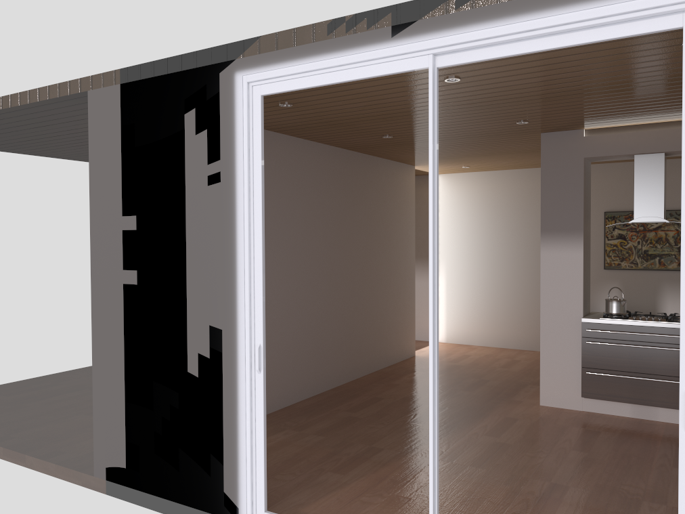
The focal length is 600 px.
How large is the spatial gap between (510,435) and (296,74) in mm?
3516

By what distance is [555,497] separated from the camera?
386cm

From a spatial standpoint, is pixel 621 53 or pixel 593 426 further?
pixel 593 426

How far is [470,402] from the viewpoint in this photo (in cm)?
610

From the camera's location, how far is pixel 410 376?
23.8 ft

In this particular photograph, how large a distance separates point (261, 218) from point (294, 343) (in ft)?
9.44

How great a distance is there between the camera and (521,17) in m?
2.60

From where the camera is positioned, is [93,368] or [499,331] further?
[499,331]

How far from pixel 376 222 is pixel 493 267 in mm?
2561

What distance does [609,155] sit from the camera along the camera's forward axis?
5.60 m

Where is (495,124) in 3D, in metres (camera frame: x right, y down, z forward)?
(1.39, -1.20, 5.44)

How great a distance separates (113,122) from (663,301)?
7.20 meters

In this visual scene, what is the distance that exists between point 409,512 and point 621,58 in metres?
2.96

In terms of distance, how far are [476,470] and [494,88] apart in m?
2.70

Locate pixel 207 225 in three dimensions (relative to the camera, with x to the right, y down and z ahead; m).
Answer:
(-0.81, -0.19, 3.60)

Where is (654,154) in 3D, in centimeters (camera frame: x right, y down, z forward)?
(285, -93, 547)

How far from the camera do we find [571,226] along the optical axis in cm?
579

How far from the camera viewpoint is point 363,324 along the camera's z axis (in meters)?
7.29

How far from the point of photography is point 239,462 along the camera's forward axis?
3.52 metres

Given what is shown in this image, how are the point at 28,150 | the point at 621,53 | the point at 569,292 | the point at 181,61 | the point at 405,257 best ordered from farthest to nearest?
the point at 405,257, the point at 28,150, the point at 569,292, the point at 181,61, the point at 621,53

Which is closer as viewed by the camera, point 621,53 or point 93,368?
point 621,53

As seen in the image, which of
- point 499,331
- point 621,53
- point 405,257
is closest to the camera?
point 621,53

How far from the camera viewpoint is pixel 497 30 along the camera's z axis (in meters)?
2.66
